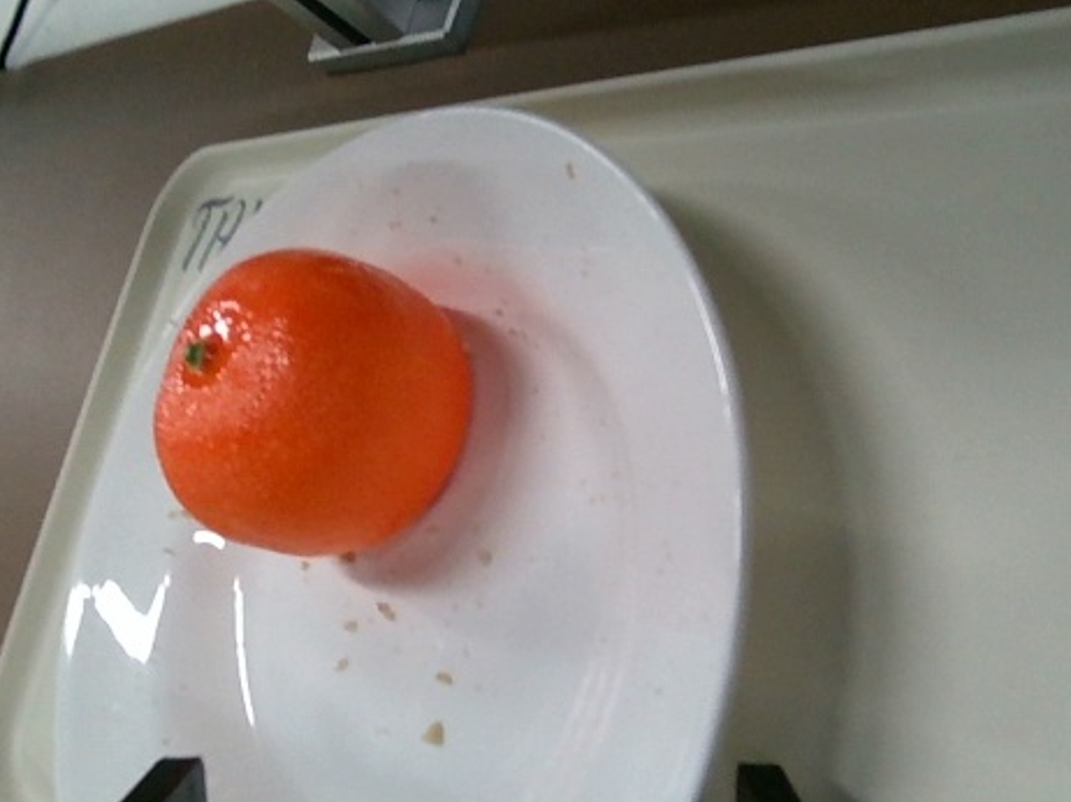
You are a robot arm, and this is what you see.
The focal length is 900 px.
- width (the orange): 0.070 m
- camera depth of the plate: 0.207 m
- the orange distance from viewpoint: 0.185 m
